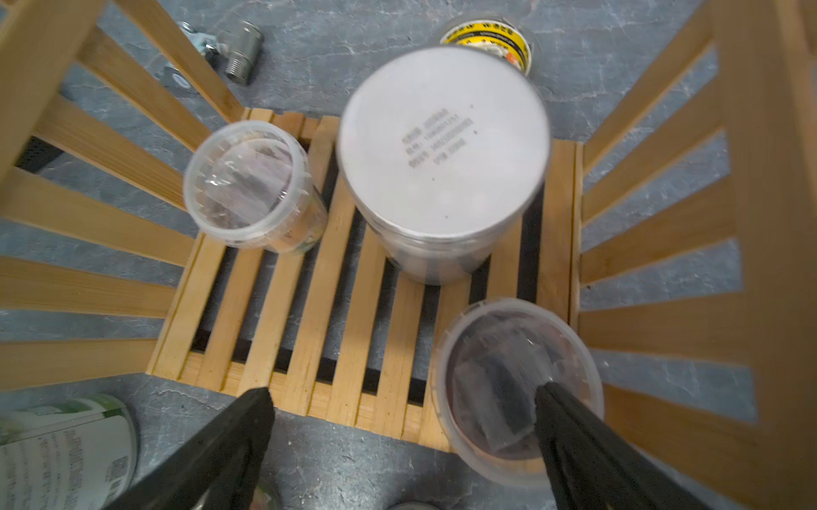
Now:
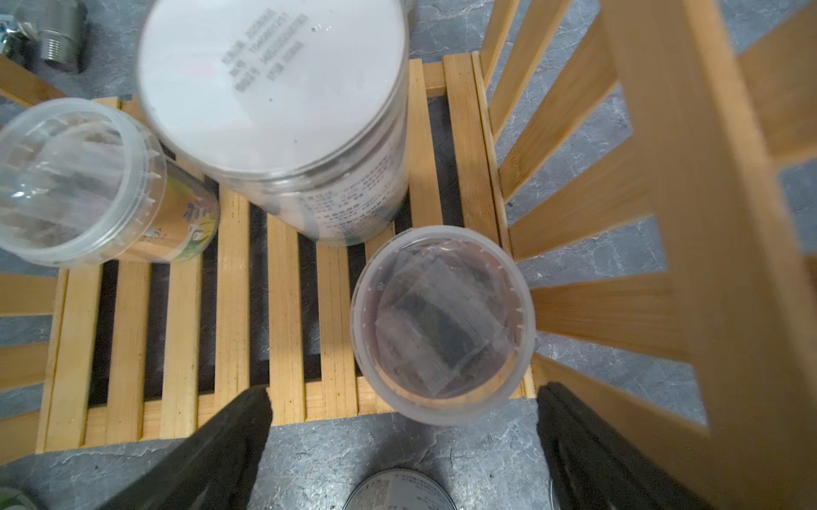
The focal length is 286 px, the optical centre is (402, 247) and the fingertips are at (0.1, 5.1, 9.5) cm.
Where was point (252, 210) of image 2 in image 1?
[352, 228]
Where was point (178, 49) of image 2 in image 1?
[373, 123]
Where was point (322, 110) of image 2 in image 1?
[471, 198]
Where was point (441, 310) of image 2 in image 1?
[515, 378]
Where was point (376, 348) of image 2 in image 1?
[450, 391]
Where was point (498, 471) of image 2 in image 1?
out of view
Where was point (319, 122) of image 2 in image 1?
[466, 207]
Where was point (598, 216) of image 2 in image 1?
[684, 344]
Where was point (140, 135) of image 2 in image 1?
[302, 158]
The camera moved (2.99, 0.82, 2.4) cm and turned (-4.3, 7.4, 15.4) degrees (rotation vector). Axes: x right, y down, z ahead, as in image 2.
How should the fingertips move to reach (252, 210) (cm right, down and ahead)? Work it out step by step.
In image 1: (352, 228)
Lens distortion: small
With the camera's turn undone = (352, 228) rotated by (4.3, -7.4, -15.4) degrees = (306, 225)
Disparity in x = 306 - 252 = 54 px
Pixels from centre = 306 - 402 = -96 px
Depth = (focal length * move right - pixels from centre * move ahead) / disparity = (286 * 2.99 - (-96) * 2.4) / 54 = (855.14 - (-230.4)) / 54 = 1085.54 / 54 = 20.1 cm
Right of the camera ≈ -10.6 cm
Down from the camera ≈ -2.4 cm
Offset = (right, down, depth) - fingertips = (-10.6, -2.4, 20.1) - (0.1, 5.1, 9.5) = (-10.7, -7.5, 10.6) cm
Between the fingers? no
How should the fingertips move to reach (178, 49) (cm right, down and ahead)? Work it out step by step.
In image 1: (373, 123)
Lens distortion: small
With the camera's turn undone = (373, 123) rotated by (4.3, -7.4, -15.4) degrees = (296, 111)
Disparity in x = 296 - 178 = 118 px
Pixels from centre = 296 - 402 = -106 px
Depth = (focal length * move right - pixels from centre * move ahead) / disparity = (286 * 2.99 - (-106) * 2.4) / 118 = (855.14 - (-254.4)) / 118 = 1109.54 / 118 = 9.4 cm
Right of the camera ≈ -7.4 cm
Down from the camera ≈ -6.1 cm
Offset = (right, down, depth) - fingertips = (-7.4, -6.1, 9.4) - (0.1, 5.1, 9.5) = (-7.5, -11.2, -0.1) cm
Between the fingers? no
